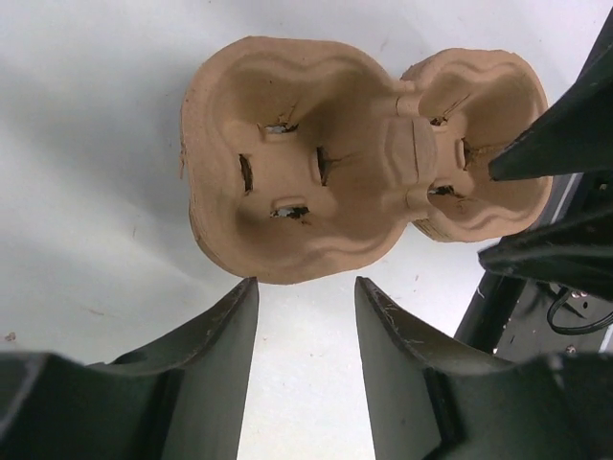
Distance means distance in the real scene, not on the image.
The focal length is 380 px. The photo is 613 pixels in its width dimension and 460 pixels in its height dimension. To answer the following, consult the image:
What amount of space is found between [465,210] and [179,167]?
16.4cm

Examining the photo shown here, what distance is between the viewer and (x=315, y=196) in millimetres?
208

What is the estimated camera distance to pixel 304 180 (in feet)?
0.675

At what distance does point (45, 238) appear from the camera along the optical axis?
0.177 meters

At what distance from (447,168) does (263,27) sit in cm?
14.2

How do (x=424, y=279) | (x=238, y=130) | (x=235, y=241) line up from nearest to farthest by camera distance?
1. (x=235, y=241)
2. (x=238, y=130)
3. (x=424, y=279)

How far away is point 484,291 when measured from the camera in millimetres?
290

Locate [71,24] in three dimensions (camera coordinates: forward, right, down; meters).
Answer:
(0.175, -0.113, -0.099)

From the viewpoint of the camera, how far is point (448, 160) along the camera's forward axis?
24.6 centimetres

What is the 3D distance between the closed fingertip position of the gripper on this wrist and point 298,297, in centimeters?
8.2

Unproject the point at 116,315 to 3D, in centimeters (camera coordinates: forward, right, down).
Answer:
(19.1, -9.9, 4.2)

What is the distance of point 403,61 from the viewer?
0.805 feet

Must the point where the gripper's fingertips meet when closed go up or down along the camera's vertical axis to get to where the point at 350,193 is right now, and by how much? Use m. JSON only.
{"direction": "up", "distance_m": 0.039}

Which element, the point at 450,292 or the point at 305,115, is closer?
the point at 305,115

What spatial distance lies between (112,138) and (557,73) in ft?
1.091

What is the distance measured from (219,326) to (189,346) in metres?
0.013

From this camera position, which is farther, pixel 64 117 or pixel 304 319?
pixel 304 319

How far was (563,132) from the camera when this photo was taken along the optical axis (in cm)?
13.5

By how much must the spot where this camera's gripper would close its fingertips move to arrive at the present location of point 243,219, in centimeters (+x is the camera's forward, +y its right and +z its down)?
(3.7, -3.1, -2.4)

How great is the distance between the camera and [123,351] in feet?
0.633

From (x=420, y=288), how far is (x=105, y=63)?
230 mm

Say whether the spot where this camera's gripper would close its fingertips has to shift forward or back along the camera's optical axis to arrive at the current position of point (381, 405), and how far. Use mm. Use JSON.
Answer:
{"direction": "back", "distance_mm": 54}

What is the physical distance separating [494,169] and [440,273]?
0.120m

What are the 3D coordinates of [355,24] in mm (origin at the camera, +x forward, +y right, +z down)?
(231, 29, -130)

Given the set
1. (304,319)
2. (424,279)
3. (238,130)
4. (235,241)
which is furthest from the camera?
(424,279)

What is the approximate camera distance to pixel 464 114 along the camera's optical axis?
24.6 centimetres

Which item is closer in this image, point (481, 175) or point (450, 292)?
point (481, 175)
